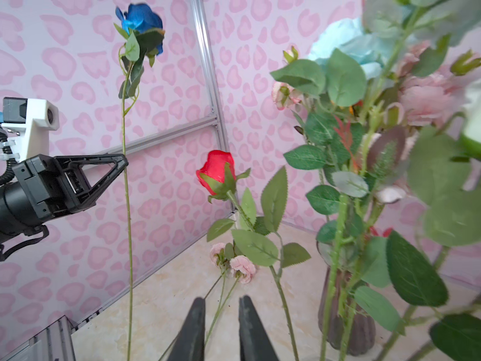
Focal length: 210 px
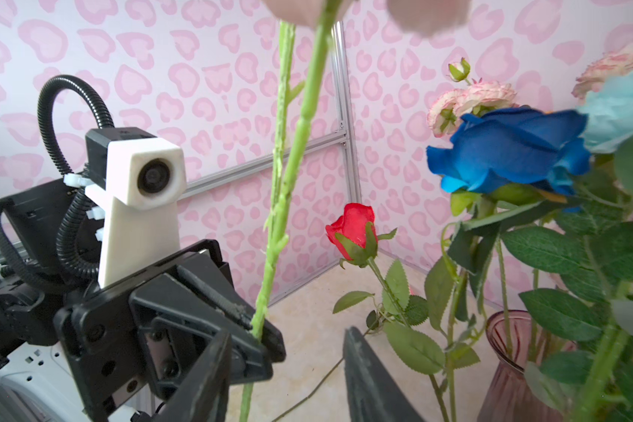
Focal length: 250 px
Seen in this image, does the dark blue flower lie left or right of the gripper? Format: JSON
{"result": "right"}
